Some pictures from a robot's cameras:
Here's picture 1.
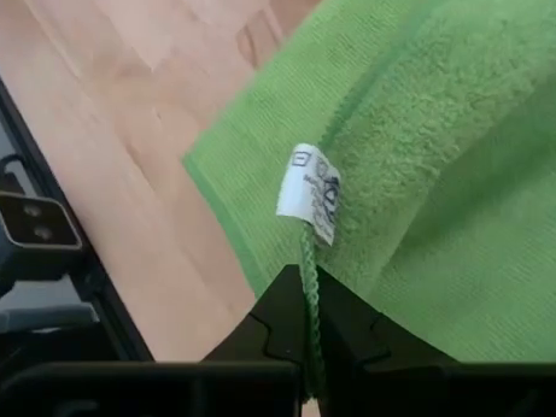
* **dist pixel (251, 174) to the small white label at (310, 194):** 0.080 m.
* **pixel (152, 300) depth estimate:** 0.216 m.
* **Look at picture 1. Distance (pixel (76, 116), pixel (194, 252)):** 0.144 m.
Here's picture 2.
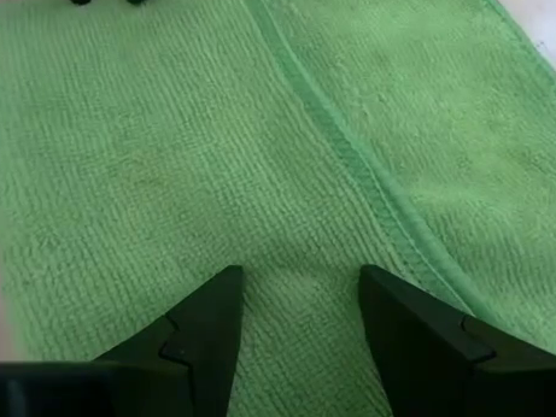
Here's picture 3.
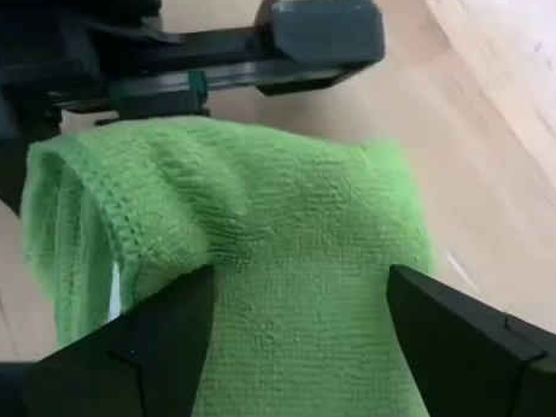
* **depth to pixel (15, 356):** 0.134 m.
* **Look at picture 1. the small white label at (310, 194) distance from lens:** 0.097 m.
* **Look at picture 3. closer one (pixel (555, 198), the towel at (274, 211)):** The towel at (274, 211).
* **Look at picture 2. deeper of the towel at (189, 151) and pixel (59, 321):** The towel at (189, 151).
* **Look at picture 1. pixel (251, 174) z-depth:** 0.173 m.
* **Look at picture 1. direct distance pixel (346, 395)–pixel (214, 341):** 0.140 m.
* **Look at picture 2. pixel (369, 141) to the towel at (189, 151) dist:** 0.059 m.
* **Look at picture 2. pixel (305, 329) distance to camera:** 0.107 m.
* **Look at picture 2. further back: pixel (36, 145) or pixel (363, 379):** Pixel (36, 145).
